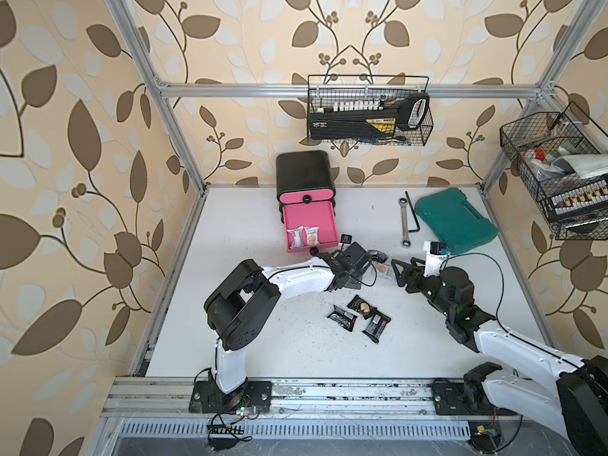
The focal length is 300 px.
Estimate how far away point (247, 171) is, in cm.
121.0
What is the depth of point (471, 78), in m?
0.915
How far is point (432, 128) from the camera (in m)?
0.848
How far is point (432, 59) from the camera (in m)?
0.872
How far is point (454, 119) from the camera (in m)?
1.024
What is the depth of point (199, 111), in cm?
100.9
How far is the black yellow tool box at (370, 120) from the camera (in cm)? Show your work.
Endpoints: (368, 100), (372, 139)
Actual size ≈ 10.9 cm
Size in the image = √((372 − 368)² + (139 − 100)²) = 39 px
Depth = focal length × actual size / size in the image = 300 × 10.9 / 39 = 83.8 cm
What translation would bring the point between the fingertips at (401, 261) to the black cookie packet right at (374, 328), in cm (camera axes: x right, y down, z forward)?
-7.6, 19.2, 0.2
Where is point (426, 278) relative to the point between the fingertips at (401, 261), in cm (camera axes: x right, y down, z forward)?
3.7, 2.9, -9.9
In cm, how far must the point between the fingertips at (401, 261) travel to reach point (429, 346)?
25.1
